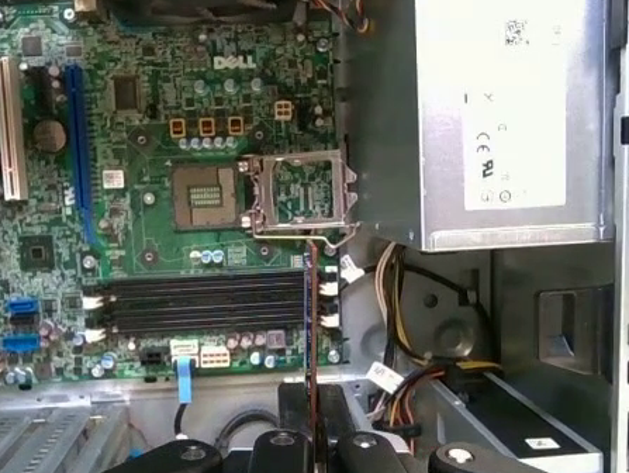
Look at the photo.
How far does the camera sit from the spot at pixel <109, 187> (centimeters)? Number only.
35.0
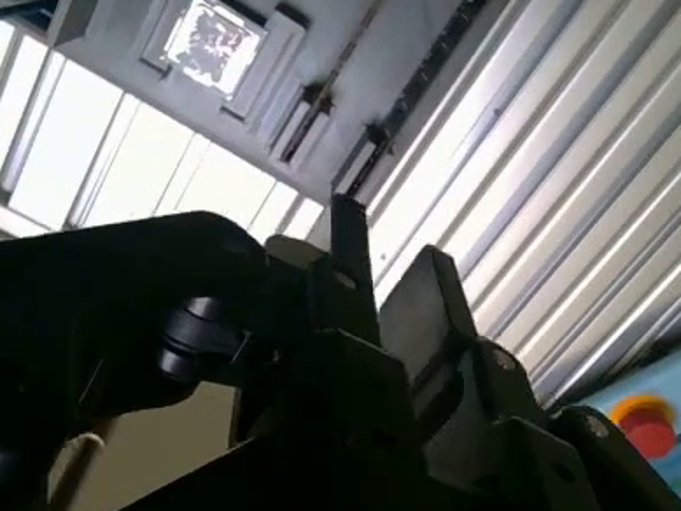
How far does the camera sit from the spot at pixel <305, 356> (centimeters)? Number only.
9.5
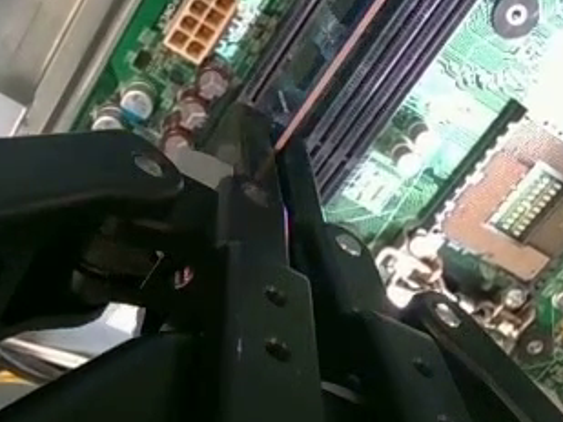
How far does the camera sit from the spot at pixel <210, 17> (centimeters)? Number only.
16.3
